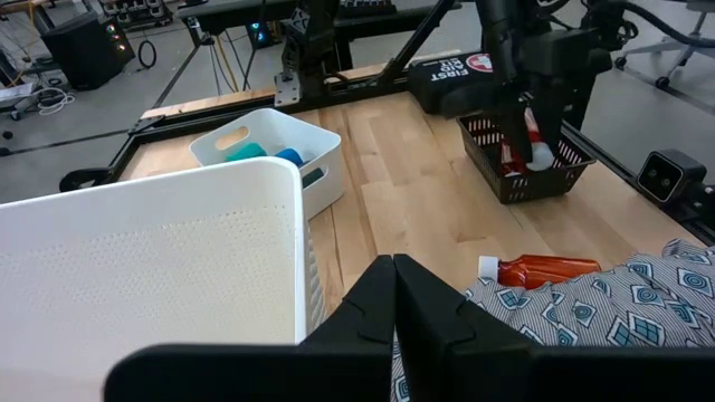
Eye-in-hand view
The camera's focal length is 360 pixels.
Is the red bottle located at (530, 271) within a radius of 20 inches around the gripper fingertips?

yep

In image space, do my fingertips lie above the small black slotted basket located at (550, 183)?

Nope.

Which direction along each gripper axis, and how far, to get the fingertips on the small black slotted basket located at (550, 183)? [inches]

Go 8.5 inches to the right, 2.7 inches down and 12.5 inches forward.

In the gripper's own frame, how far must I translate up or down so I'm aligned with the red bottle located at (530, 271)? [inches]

The up/down offset of the red bottle located at (530, 271) from the tool axis, in the gripper's own frame, is 4.7 inches down.

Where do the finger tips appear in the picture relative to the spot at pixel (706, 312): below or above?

The finger tips appear above the spot at pixel (706, 312) in the picture.

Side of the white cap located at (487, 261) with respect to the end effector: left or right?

Confirmed: right.

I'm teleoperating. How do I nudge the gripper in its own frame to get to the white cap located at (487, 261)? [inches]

The TCP reaches the white cap located at (487, 261) after a tool-frame translation of 4.4 inches to the right, 4.5 inches down and 8.3 inches forward.

